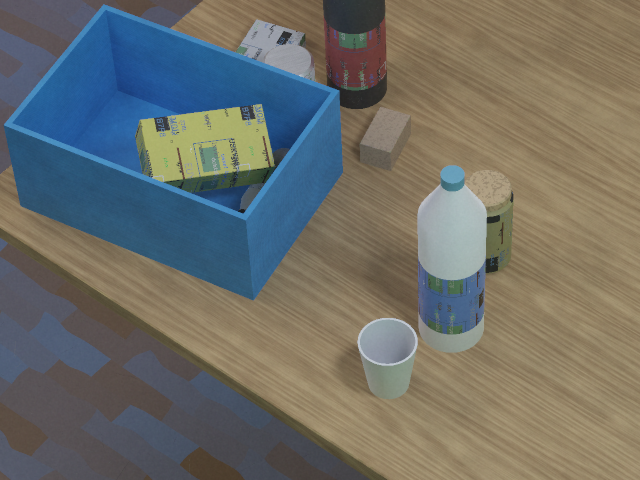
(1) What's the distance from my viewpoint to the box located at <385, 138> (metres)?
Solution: 3.3
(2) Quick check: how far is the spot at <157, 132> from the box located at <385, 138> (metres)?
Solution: 0.3
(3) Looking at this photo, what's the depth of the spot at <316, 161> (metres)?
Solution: 3.2
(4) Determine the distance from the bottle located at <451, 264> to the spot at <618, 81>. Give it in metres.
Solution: 0.6
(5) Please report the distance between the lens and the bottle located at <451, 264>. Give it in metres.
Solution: 3.0
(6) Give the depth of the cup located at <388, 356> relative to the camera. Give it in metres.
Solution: 3.1
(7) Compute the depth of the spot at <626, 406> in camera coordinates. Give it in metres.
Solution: 3.1
